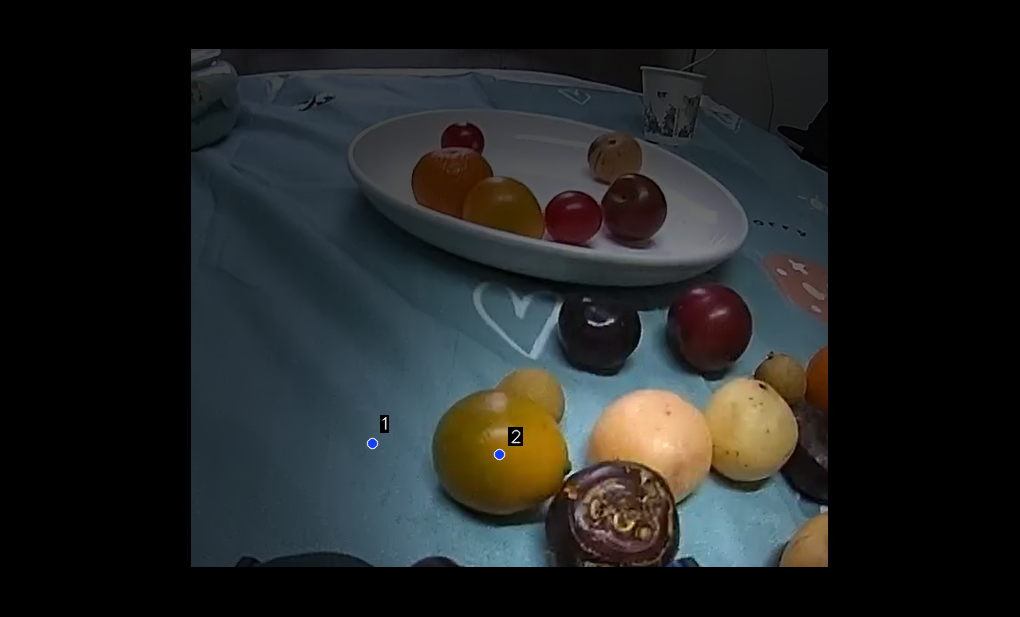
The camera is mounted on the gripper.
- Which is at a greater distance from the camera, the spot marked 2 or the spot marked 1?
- the spot marked 1
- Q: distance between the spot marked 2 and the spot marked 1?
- around 5.3 cm
